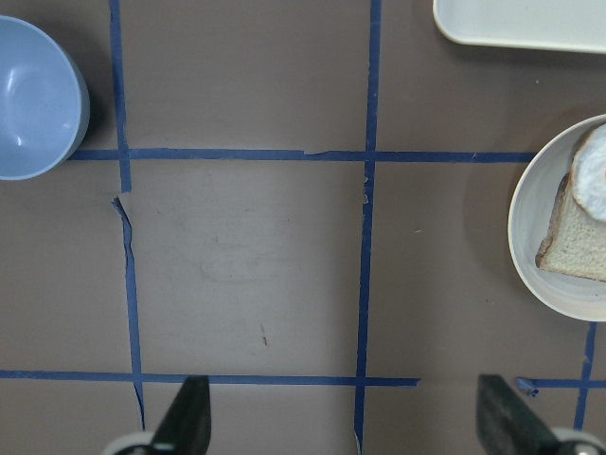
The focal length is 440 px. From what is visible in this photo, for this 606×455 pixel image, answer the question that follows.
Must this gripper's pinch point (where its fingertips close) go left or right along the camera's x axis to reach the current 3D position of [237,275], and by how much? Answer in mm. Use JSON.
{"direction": "left", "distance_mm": 83}

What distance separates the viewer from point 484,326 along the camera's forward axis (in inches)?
18.09

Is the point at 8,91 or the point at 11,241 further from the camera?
the point at 11,241

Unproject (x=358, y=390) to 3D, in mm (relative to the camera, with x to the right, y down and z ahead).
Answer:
(57, 174, 474)

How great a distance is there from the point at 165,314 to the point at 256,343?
3.94 inches

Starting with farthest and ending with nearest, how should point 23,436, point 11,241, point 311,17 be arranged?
point 23,436, point 11,241, point 311,17

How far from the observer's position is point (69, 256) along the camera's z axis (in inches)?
17.69

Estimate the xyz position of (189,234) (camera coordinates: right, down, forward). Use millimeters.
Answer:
(-117, 5, 444)

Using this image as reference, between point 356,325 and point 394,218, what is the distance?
119 mm

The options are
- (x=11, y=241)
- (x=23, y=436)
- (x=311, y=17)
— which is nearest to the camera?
(x=311, y=17)

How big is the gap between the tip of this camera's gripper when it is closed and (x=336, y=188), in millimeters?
291

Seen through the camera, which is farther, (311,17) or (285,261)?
(285,261)

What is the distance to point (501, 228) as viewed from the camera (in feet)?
1.446

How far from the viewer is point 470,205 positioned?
43.6cm

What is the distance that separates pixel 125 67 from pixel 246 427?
1.287 ft

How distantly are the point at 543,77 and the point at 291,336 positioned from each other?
13.95 inches

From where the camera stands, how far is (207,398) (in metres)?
0.144

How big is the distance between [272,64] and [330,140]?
0.294 feet

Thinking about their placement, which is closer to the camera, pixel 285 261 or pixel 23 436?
pixel 285 261

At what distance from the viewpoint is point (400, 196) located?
0.435 metres

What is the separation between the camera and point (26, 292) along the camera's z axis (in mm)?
457

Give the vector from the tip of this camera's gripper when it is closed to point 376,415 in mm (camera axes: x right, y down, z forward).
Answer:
(65, 146, 319)

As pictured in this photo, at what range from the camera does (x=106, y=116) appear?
42.3 cm

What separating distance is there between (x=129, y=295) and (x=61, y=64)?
229mm

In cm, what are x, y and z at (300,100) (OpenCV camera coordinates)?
(-0.5, -12.3, 41.9)

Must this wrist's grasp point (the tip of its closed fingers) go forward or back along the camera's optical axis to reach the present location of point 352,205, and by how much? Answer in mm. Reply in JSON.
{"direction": "forward", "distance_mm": 277}

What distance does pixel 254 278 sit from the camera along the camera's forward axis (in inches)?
17.79
